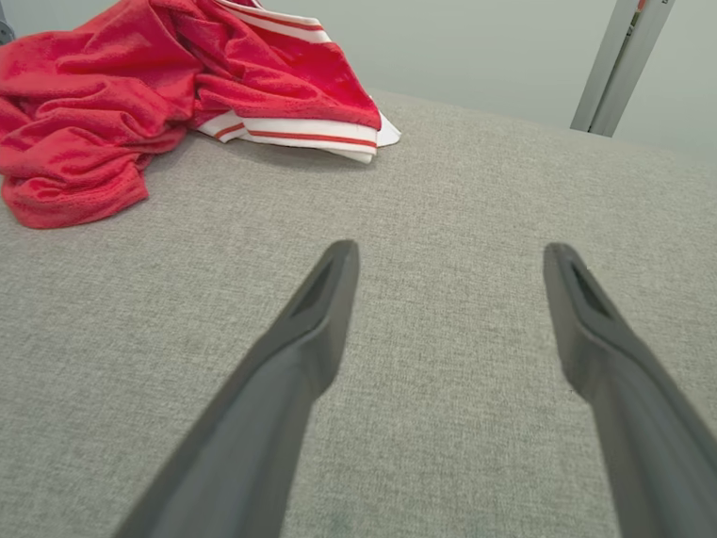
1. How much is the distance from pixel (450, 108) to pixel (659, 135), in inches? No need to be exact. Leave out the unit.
19
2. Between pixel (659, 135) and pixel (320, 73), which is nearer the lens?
pixel (320, 73)
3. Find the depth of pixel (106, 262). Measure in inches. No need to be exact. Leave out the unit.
10
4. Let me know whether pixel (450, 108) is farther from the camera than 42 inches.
No.
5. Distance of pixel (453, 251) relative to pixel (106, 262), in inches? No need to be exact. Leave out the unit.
7
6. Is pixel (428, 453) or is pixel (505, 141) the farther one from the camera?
pixel (505, 141)
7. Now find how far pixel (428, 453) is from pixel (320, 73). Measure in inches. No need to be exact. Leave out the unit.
10
